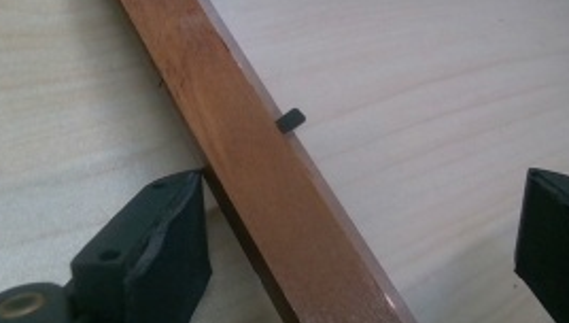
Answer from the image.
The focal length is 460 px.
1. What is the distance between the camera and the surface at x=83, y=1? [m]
0.135
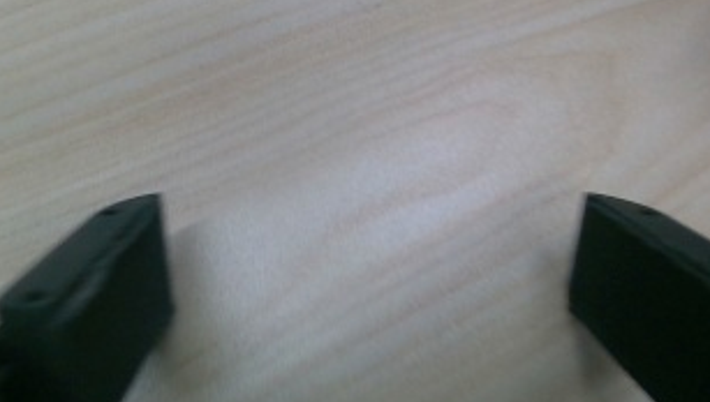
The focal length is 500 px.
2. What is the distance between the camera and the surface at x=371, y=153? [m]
0.114
